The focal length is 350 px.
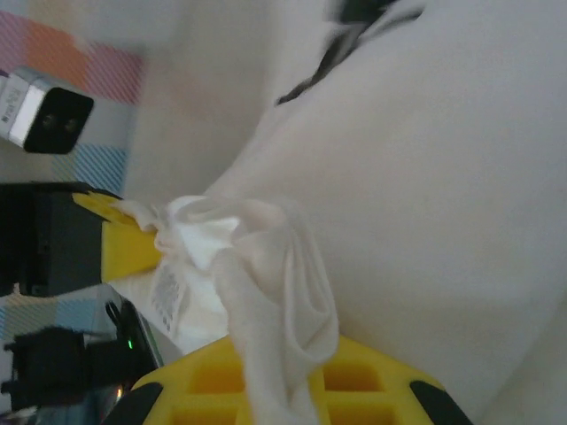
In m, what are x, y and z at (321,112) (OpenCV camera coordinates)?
(0.027, -0.064, 0.221)

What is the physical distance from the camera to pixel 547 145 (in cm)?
13.0

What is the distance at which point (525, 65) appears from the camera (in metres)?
0.138

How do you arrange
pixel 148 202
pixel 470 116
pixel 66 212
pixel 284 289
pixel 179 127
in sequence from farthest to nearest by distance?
pixel 148 202 → pixel 179 127 → pixel 66 212 → pixel 470 116 → pixel 284 289

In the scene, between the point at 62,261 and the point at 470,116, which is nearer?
the point at 470,116

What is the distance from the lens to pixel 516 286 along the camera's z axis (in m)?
0.135

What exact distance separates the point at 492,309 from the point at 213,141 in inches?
11.37

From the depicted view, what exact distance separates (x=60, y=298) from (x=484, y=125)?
0.809 m

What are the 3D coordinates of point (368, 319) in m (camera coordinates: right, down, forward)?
(0.046, 0.054, 0.178)

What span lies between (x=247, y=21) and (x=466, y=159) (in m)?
0.250

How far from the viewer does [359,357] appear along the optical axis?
72 millimetres

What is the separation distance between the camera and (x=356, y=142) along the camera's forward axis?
20.0cm

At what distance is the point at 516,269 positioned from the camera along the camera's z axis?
135mm

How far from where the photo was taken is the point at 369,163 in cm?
19.2

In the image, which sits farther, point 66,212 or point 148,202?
point 148,202

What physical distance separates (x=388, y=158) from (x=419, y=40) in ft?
0.202

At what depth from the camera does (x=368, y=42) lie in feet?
0.665
